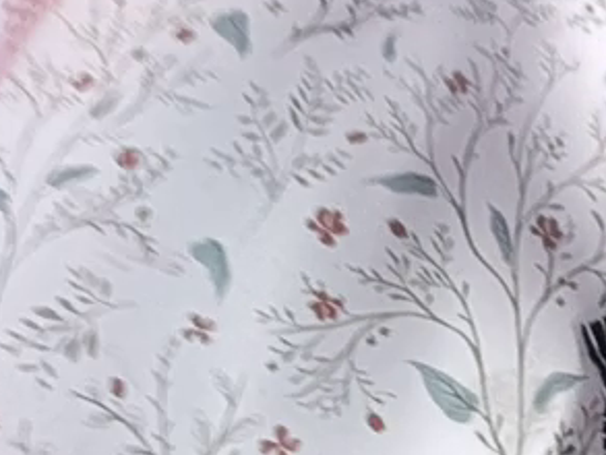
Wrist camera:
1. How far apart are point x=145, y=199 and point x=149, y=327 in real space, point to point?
Straight line: 5.8 centimeters.
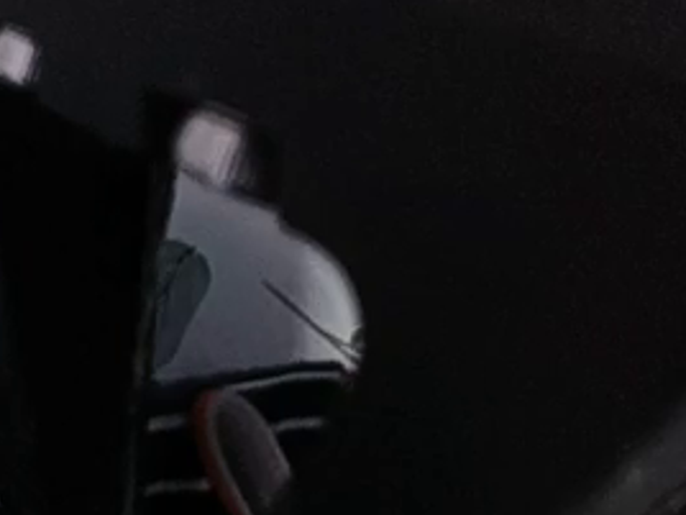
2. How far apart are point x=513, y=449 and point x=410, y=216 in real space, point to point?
Straight line: 1.0 centimeters.
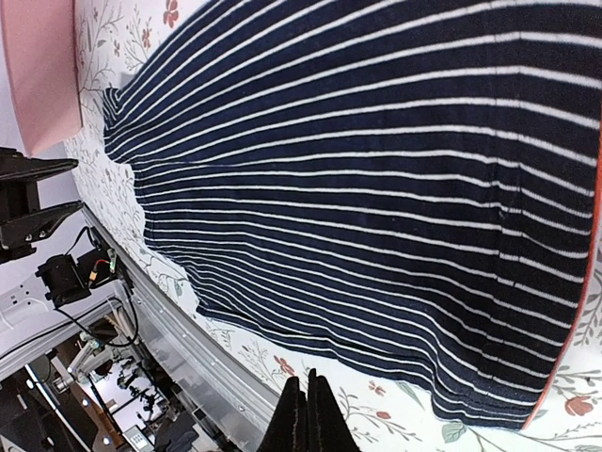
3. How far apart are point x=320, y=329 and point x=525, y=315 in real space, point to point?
Straight line: 9.7 centimeters.
